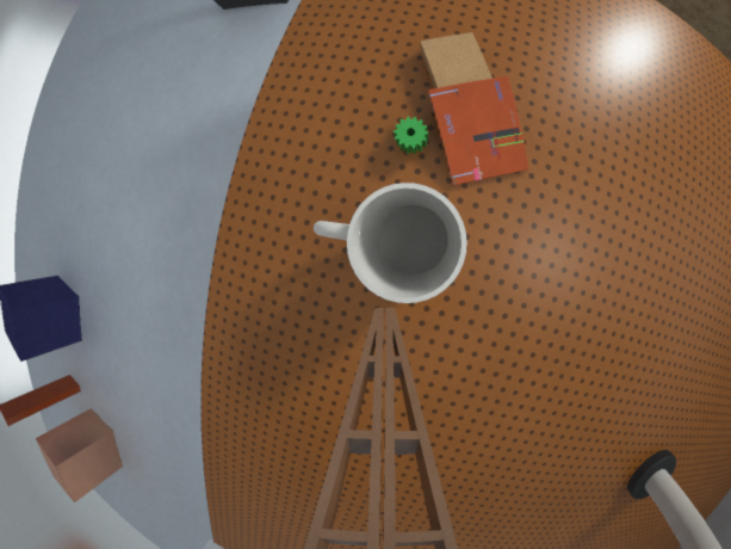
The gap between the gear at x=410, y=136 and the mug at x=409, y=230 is 1.8 in.
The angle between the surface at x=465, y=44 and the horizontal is 0°.
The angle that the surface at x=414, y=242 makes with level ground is 0°.
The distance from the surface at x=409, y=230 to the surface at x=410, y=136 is 3.3 in.
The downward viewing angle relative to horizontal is 76°.
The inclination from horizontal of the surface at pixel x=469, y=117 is 17°.
